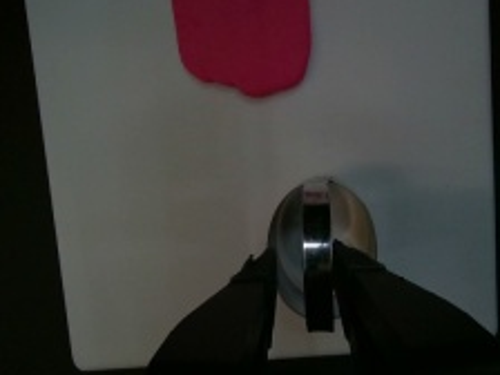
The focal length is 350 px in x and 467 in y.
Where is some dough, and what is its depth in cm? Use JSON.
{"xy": [239, 16], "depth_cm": 19.1}
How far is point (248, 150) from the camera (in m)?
0.20
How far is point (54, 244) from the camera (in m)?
0.22
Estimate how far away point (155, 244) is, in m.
0.21
